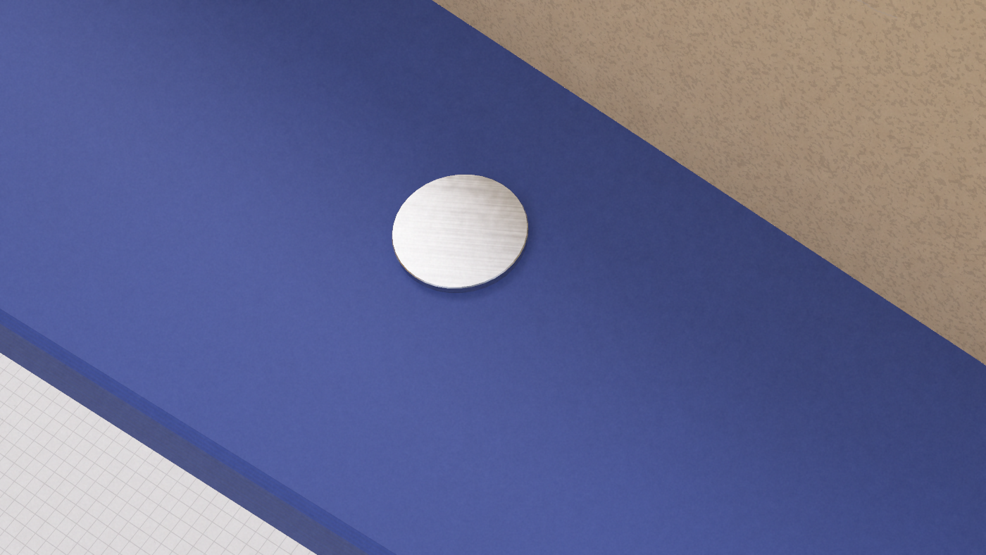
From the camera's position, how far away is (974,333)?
0.218 m

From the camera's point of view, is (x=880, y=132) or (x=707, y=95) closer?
(x=880, y=132)

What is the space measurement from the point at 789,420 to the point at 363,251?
8.4 cm

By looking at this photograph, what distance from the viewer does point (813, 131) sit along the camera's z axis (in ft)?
0.697

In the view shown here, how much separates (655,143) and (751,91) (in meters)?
0.037

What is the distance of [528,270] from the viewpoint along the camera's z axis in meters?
0.241

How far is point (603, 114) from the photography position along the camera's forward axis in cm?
25.8

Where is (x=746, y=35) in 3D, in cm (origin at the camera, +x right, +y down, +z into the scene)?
(4.0, -3.9, 20.8)

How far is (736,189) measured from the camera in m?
0.242

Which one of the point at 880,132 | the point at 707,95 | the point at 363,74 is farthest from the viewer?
the point at 363,74

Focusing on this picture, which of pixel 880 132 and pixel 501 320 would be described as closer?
pixel 880 132

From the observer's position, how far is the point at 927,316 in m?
0.225

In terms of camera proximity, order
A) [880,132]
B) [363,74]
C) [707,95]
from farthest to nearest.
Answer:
1. [363,74]
2. [707,95]
3. [880,132]

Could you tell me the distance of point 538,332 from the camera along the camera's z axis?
0.767ft

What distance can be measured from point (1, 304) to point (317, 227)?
0.202 ft

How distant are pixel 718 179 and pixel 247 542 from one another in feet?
3.272

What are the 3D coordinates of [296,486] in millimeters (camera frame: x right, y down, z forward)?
(-34, 36, 222)

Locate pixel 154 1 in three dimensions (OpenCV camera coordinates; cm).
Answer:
(-7.4, -6.1, 28.7)

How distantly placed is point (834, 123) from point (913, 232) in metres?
0.023

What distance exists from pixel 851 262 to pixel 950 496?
4.4 cm

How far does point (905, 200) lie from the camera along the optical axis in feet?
0.680

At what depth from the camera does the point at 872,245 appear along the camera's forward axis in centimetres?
22.2
